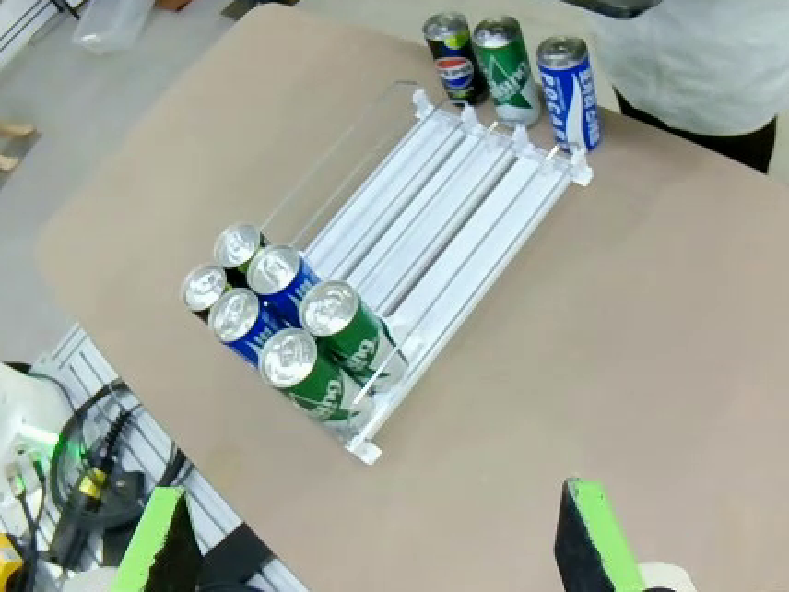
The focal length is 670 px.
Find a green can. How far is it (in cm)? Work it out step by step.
Pixel: (294, 367)
Opposite edges: (292, 399), (330, 361)
Size in the image = √((330 − 292)² + (399 − 361)²) = 54 px
Actual size ≈ 4.4 cm
Distance = focal length × actual size ÷ size in the image = 670 × 4.4 ÷ 54 = 54.6 cm
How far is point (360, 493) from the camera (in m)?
0.608
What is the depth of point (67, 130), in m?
2.841
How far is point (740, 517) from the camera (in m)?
0.480
